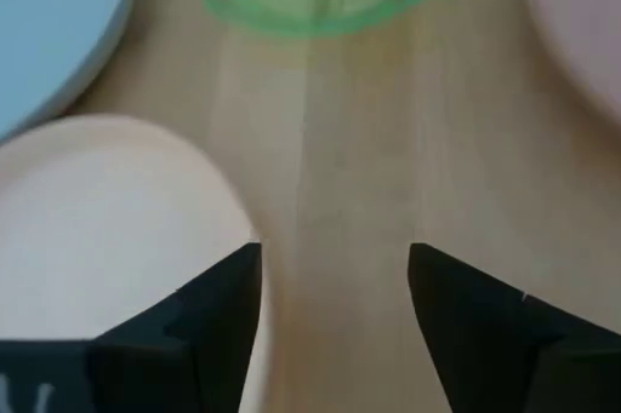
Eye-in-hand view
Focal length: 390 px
To get the light blue plate at (16, 35) more centred, should the arm rotate the camera a bit left? Answer: yes
Moving the light blue plate at (16, 35) the greatest distance sideways to touch a side border, which border, left or right, would it touch? Answer: right
